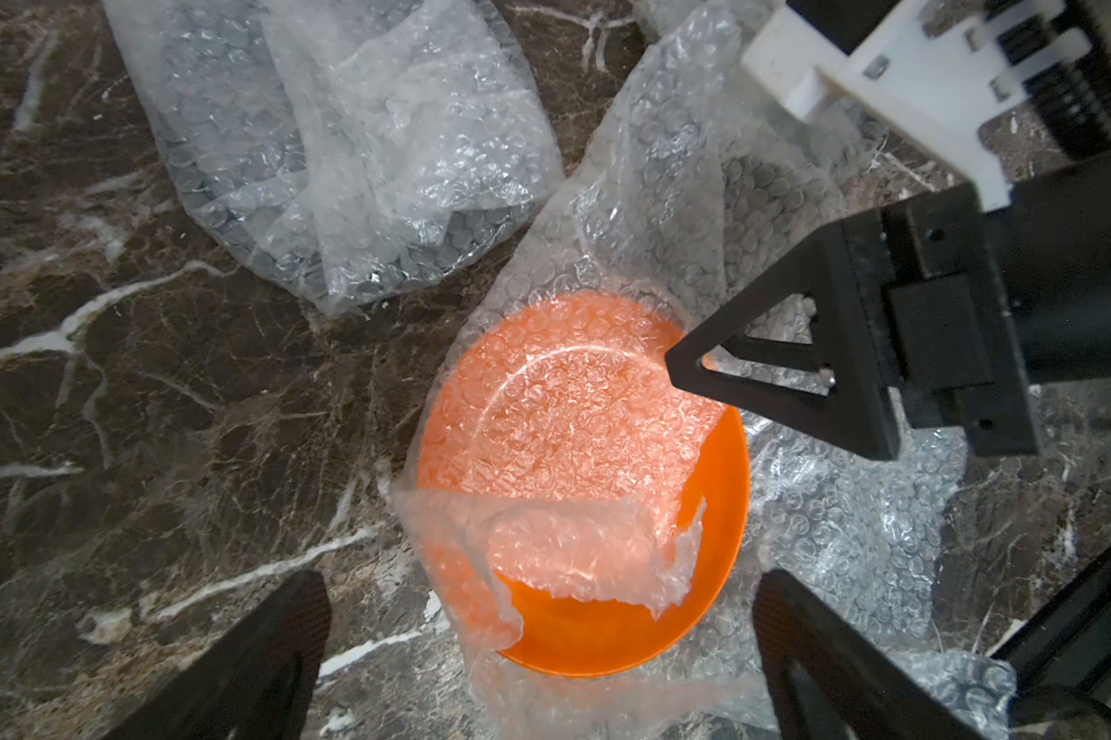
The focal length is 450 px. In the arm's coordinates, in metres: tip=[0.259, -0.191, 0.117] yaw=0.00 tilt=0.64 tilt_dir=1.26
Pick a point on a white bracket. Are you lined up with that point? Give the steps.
White bracket: pixel (907, 70)
Going straight down, the gripper lands at: (489, 507)
Gap right in the picture ≈ 0.109 m
Gap up in the picture ≈ 0.129 m
Picture right, in the arm's axes = (cos(yaw), sin(yaw)) = (cos(0.00), sin(0.00)) = (1.000, 0.000)
Picture up, in the arm's axes = (-sin(yaw), cos(yaw)) = (0.000, 1.000)
Move = gap right · picture right + gap up · picture up = 0.109 · (1.000, 0.000) + 0.129 · (0.000, 1.000) = (0.109, 0.129) m
Target = tip + move = (0.259, -0.191) + (0.109, 0.129) = (0.368, -0.062) m
Length of the move = √(0.109² + 0.129²) = 0.169 m
Lined up (within 0.02 m)? 0.169 ≥ 0.02, so no
